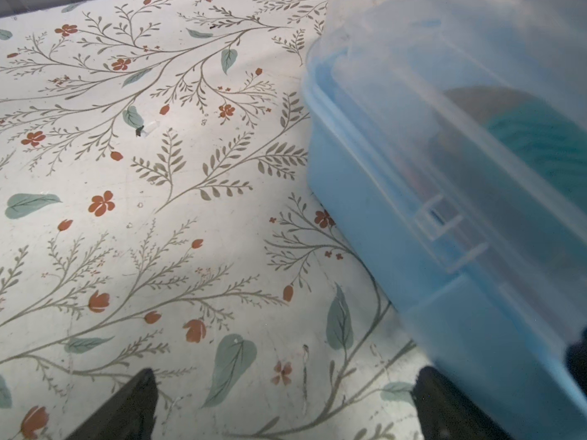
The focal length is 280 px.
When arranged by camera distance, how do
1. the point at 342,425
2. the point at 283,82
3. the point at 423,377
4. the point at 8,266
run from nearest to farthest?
1. the point at 423,377
2. the point at 342,425
3. the point at 8,266
4. the point at 283,82

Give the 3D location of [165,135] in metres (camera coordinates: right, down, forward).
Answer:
(-0.094, -0.057, 0.204)

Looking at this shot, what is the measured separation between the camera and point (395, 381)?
0.456 ft

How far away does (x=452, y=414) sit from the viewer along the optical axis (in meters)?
0.075

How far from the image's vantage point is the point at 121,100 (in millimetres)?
218

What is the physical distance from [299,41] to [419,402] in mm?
274

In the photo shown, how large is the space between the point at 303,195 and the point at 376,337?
90mm

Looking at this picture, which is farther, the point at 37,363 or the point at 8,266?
the point at 8,266

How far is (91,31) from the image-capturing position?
0.256m

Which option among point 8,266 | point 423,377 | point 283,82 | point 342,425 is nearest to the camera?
point 423,377

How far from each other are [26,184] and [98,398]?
14.0 cm

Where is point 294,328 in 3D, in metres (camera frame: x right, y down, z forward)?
(0.000, 0.054, 0.148)

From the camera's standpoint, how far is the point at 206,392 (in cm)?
13.3

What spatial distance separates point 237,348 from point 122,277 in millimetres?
76

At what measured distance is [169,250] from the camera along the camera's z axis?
0.539 feet

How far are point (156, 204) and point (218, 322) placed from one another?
8.3 cm

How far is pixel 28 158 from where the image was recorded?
18.9cm

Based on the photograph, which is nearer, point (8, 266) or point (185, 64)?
point (8, 266)

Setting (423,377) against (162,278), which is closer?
(423,377)

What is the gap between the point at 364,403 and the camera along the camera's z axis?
0.134 m

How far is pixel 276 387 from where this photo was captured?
0.136 meters

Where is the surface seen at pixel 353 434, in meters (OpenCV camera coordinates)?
(0.028, 0.093, 0.128)

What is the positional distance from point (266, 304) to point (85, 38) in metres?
0.281
